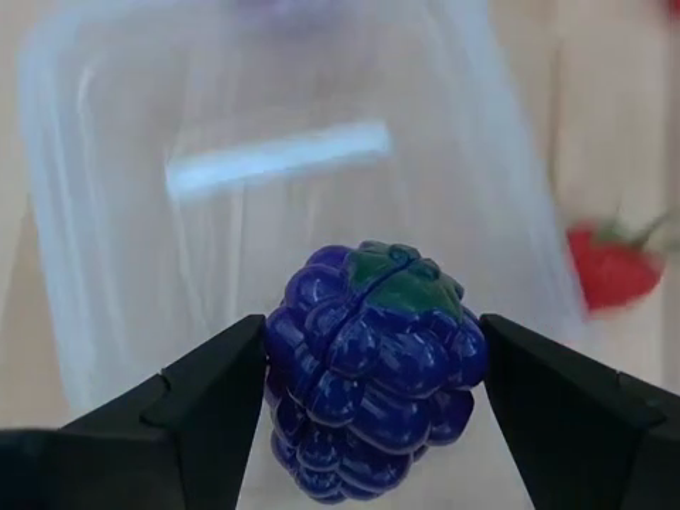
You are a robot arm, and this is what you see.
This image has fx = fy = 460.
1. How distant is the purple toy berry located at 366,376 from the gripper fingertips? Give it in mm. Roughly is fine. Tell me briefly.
It measures 25 millimetres.
